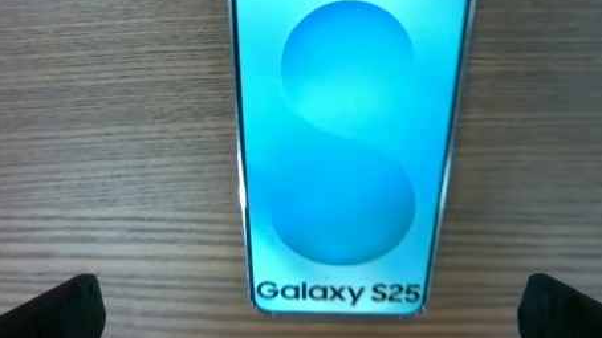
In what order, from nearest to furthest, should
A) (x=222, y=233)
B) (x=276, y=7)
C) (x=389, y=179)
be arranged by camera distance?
(x=276, y=7) → (x=389, y=179) → (x=222, y=233)

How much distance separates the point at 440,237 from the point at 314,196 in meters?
0.05

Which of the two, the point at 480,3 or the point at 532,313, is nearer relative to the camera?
the point at 532,313

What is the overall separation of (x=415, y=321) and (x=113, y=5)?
6.55 inches

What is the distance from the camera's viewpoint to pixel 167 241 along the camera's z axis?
0.559ft

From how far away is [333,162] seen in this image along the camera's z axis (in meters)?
0.14

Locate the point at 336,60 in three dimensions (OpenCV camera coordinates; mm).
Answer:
(11, -33, 127)

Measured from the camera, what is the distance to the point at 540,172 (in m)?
0.15

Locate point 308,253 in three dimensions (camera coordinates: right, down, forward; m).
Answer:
(0.003, 0.031, 0.161)

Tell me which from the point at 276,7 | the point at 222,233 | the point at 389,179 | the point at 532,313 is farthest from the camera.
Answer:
the point at 222,233

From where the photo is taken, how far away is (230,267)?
0.17 metres

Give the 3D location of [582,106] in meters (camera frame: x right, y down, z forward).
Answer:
(0.095, -0.021, 0.140)

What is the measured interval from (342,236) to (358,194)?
1.8 centimetres

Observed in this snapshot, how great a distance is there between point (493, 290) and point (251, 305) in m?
0.10

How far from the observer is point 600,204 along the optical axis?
0.16m

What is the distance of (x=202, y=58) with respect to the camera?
13.8 cm

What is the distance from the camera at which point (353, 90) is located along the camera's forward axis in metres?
0.13

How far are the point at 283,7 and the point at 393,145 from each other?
0.182 ft

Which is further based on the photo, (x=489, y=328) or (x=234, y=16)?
(x=489, y=328)

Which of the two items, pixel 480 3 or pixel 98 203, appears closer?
pixel 480 3

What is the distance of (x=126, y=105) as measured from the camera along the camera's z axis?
0.15m

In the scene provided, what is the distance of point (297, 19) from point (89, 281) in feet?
0.28

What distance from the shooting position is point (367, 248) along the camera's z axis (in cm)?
15.8
